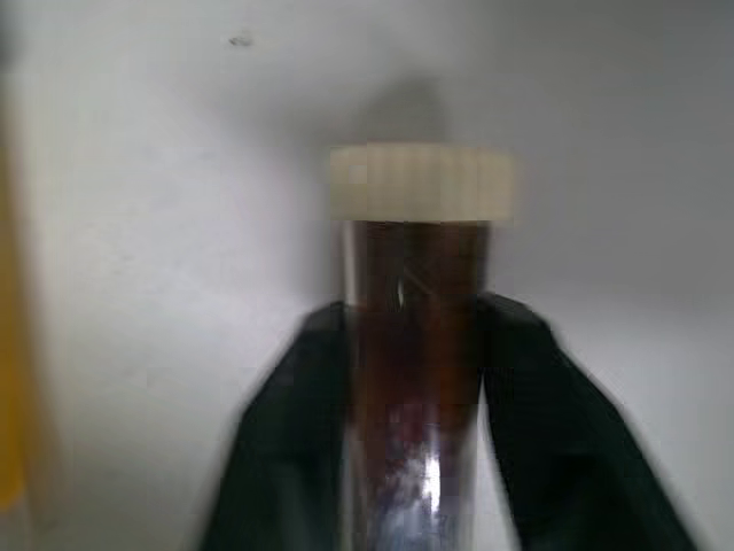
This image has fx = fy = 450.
Operator: I want to know how far the point at column 150, row 35 is from the camera.
Robot: 3.8 inches from the camera.
Operator: Where along the depth axis is the point at column 154, row 331, counting from the camera?
Robot: It's roughly 4.4 inches from the lens.
Operator: Which lies at a shorter distance from the camera: the point at column 479, row 239 or the point at column 168, row 288?
Robot: The point at column 479, row 239 sits closer.
Operator: Checking: how far is the point at column 429, row 456 from my camera right now?
Robot: Its depth is about 3.4 inches.
Operator: From this vantage point, how far off is the point at column 531, row 375?
Robot: It's roughly 2.7 inches from the lens.
Operator: Can you tell how far the point at column 455, row 395 is from the camera?
Robot: Roughly 3.3 inches.
Operator: Measure the straight-line distance from the point at column 168, row 288 to the point at column 429, row 456.
Robot: Roughly 2.8 inches in a straight line.
